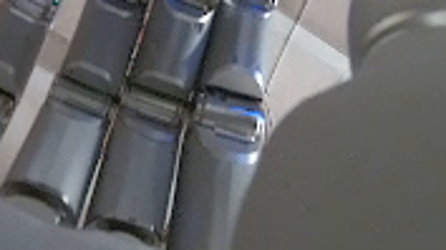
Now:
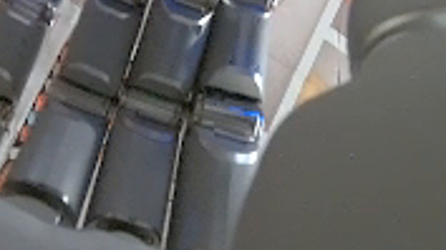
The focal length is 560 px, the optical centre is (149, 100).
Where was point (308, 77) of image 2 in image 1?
hidden
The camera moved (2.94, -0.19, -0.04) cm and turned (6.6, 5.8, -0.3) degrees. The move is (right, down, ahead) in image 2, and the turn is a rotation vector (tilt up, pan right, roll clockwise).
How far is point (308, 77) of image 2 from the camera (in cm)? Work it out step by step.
In image 1: hidden, so can't triangulate
Depth by eye ≈ 73.9 cm
